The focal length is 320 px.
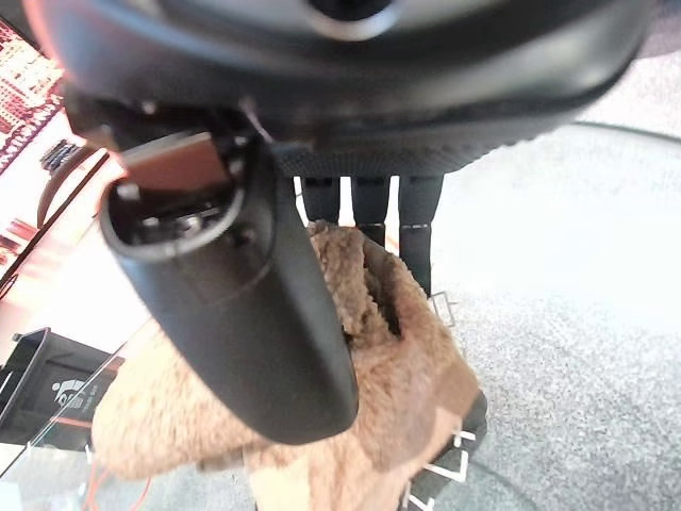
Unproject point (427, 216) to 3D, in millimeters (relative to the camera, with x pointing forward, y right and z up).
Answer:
(126, 35, 20)

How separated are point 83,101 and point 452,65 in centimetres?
5.6

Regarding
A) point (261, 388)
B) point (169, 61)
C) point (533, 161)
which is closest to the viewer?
point (169, 61)

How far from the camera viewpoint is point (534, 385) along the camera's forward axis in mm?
442

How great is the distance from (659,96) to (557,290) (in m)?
0.365

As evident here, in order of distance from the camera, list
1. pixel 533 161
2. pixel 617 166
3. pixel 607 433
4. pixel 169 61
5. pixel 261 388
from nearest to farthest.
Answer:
pixel 169 61 → pixel 261 388 → pixel 607 433 → pixel 617 166 → pixel 533 161

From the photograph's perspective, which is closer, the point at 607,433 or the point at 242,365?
the point at 242,365

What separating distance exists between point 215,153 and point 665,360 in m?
0.539

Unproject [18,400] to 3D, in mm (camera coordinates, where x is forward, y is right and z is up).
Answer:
(610, -621, -259)

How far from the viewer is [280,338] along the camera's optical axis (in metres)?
0.062

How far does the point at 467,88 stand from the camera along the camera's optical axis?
0.047 meters

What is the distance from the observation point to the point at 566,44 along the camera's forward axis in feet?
0.141

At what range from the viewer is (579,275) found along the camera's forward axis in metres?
0.465

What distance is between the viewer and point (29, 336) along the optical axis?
731 millimetres

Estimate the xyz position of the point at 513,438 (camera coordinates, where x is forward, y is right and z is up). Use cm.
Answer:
(42.9, 23.4, -22.9)

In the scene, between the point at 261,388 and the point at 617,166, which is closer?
the point at 261,388

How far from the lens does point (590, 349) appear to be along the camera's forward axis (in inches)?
16.75

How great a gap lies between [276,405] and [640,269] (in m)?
0.541

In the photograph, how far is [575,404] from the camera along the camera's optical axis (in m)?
0.410

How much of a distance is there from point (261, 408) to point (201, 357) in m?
0.019

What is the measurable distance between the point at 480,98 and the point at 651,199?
58.4cm

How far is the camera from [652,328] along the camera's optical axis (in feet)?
1.293

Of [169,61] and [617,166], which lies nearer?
[169,61]
